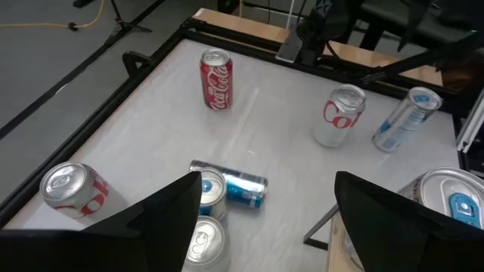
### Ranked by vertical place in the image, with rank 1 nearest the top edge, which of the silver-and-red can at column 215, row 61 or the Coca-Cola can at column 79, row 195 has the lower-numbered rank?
the silver-and-red can

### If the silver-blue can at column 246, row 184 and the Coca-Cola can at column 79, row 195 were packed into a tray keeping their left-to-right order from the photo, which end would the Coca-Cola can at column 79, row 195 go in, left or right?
left

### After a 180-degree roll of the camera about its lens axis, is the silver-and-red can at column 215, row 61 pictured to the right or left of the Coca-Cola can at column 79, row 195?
left

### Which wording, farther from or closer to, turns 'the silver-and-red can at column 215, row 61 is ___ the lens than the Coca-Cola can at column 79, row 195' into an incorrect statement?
closer to

